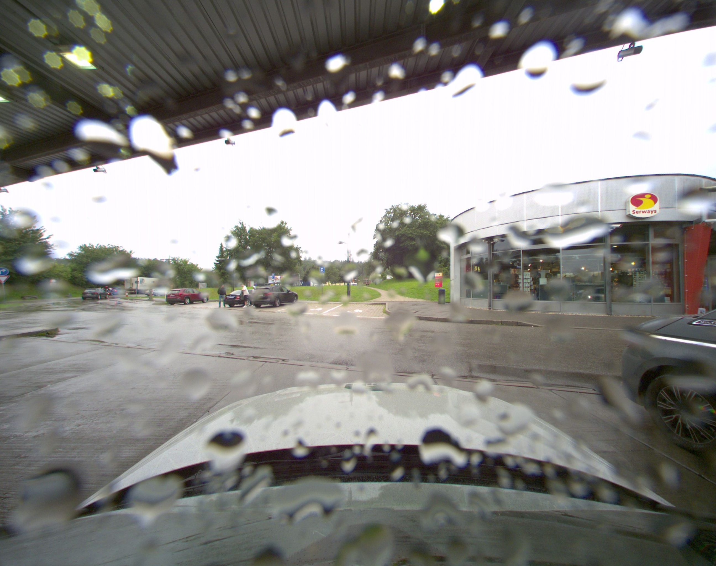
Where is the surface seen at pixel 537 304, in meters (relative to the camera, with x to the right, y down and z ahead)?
(7.93, 1.05, 12.15)

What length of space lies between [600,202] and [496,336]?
805cm

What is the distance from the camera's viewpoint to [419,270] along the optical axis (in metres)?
48.7

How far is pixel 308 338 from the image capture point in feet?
25.1

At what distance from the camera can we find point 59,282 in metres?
49.2

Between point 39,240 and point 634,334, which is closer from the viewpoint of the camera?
point 634,334

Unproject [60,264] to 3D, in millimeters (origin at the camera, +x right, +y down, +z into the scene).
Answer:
(-58486, -3288, 51783)

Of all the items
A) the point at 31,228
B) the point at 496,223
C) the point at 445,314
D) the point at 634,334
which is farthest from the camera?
the point at 31,228

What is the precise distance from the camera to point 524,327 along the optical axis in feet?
29.3

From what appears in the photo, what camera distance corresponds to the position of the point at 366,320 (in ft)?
37.0

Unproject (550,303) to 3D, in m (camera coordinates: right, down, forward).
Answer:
(8.30, 0.95, 11.84)

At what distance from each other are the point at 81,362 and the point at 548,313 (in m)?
15.0

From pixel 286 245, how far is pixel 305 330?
45354 millimetres

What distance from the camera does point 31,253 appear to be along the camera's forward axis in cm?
4326

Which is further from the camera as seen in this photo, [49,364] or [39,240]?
[39,240]

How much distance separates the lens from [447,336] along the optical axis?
25.1 feet

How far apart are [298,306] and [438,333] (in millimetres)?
13825

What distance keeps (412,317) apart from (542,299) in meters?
6.23

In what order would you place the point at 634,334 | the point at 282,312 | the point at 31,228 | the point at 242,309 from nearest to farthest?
the point at 634,334, the point at 282,312, the point at 242,309, the point at 31,228

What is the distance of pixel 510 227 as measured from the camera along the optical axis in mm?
12696

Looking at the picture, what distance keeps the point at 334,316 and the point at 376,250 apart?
104 feet

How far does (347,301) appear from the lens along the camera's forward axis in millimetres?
22851

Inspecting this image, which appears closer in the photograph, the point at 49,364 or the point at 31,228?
the point at 49,364
